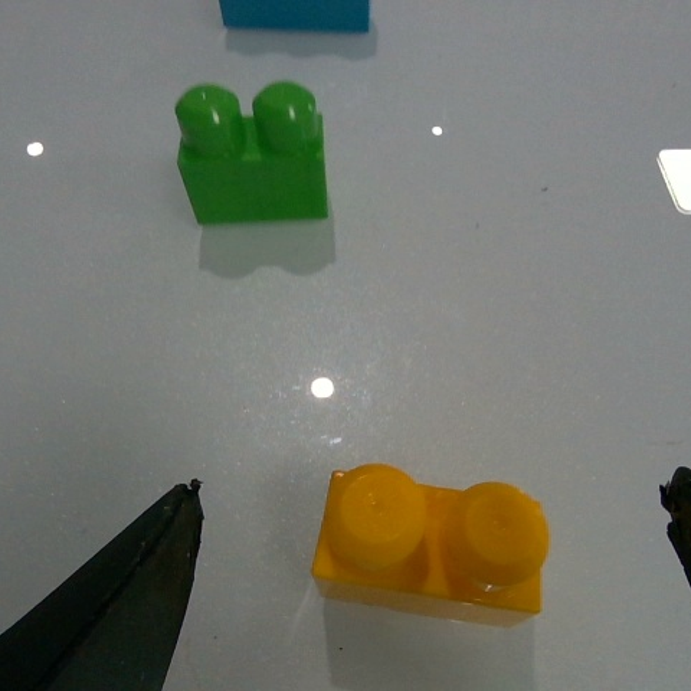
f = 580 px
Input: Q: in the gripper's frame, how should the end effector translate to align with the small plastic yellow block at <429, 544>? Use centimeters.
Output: The gripper is lined up with the small plastic yellow block at <429, 544> once it moves 0.8 cm to the right and 5.4 cm down.
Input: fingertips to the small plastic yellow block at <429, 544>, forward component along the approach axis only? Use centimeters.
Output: Along the gripper's pointing direction, the small plastic yellow block at <429, 544> lies ahead of the fingertips by 3.2 cm.
